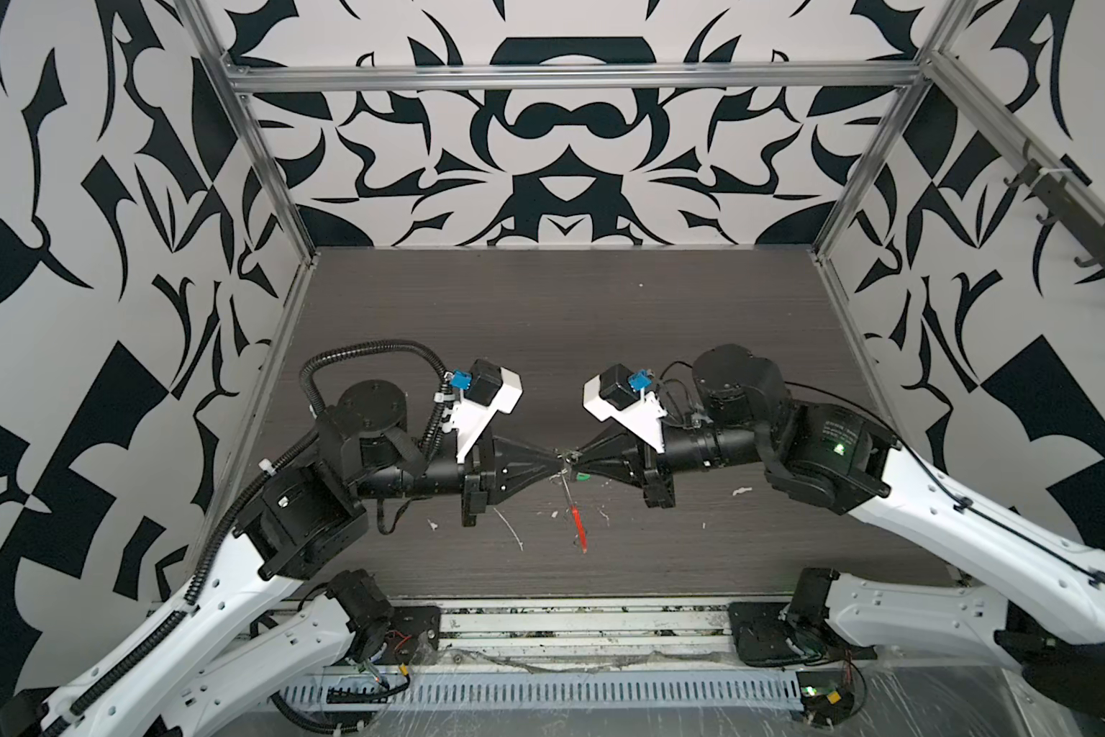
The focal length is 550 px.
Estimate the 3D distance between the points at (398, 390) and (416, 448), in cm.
5.6
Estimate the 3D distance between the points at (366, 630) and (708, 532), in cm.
50.7
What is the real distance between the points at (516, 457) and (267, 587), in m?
0.23
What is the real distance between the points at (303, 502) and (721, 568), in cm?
62.5
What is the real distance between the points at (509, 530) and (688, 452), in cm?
43.7
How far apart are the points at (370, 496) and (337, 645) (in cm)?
24.6
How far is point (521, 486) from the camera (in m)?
0.55
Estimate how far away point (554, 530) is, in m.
0.85
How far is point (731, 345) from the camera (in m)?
0.49
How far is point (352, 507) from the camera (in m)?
0.47
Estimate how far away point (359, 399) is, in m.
0.46
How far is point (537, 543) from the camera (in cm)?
83.7
